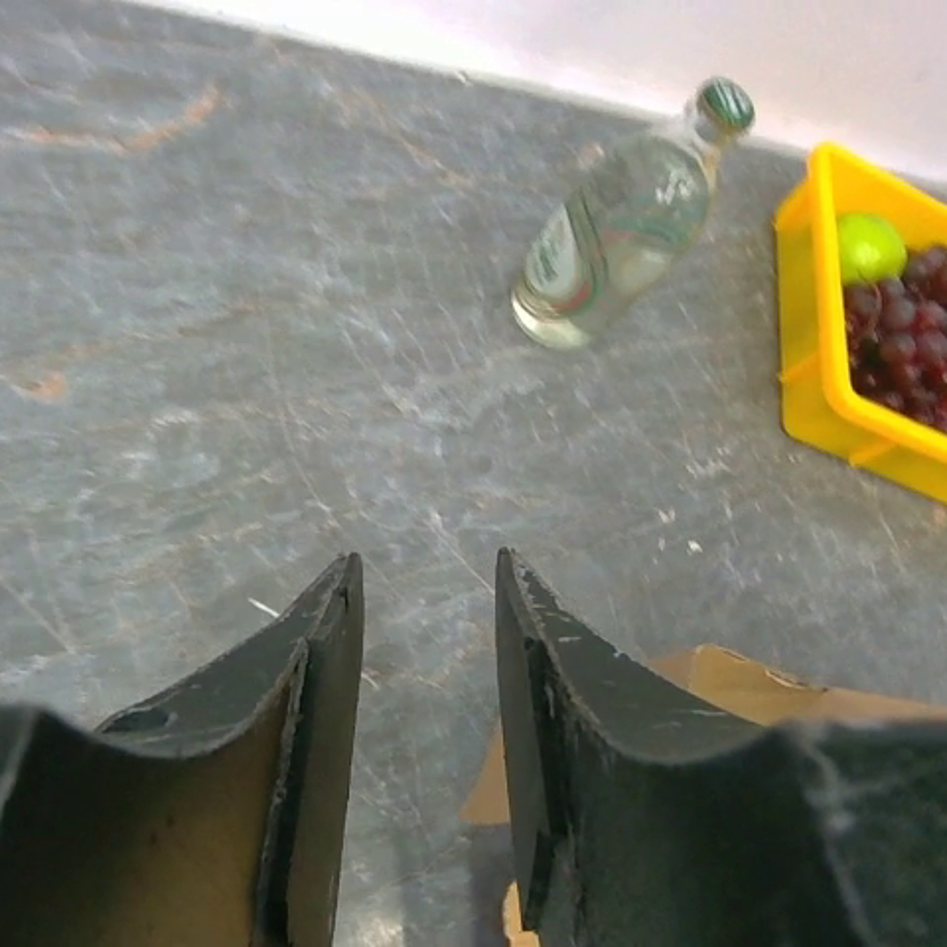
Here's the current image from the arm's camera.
Horizontally, the yellow plastic fruit tray near (827, 415) is offset from the gripper to the right.
